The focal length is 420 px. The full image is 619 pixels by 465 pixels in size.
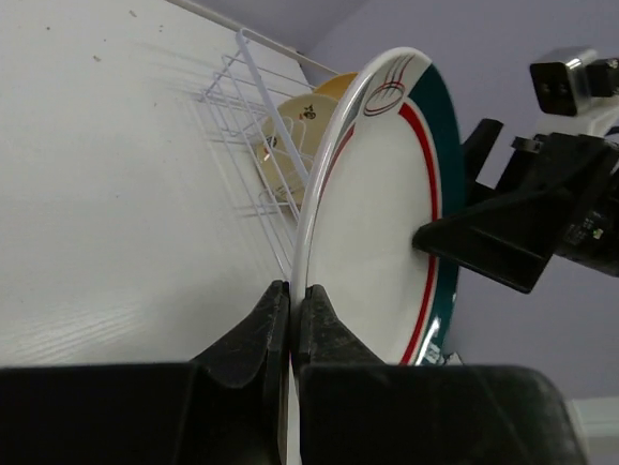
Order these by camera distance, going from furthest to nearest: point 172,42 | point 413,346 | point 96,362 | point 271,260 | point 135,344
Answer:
point 172,42 → point 271,260 → point 135,344 → point 96,362 → point 413,346

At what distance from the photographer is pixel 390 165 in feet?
0.71

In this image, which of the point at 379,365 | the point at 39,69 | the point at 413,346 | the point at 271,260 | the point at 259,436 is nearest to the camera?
the point at 379,365

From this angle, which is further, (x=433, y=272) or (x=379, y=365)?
(x=433, y=272)

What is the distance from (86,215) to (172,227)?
86 mm

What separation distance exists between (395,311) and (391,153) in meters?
0.09

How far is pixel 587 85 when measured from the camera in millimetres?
277

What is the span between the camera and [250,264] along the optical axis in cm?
49.1

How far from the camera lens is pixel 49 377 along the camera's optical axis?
33 mm

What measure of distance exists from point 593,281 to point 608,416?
1.026ft

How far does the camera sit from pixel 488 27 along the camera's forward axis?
76.2 cm

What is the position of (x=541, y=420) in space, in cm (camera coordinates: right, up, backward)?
(1.7, -1.4, -3.1)

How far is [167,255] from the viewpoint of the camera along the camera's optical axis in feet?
1.32

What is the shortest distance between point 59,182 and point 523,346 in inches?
31.47

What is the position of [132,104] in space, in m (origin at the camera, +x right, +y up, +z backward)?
(-0.192, 0.139, -0.458)

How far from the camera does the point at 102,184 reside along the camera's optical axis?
0.38 meters

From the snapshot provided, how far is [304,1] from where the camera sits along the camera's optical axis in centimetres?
80.0

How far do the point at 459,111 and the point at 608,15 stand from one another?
0.863 feet

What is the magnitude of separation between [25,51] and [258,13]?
491 millimetres

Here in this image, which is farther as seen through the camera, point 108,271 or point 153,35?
point 153,35

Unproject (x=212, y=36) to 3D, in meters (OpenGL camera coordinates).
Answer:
(-0.153, 0.308, -0.665)

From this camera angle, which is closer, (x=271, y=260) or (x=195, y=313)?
(x=195, y=313)

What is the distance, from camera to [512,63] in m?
0.75
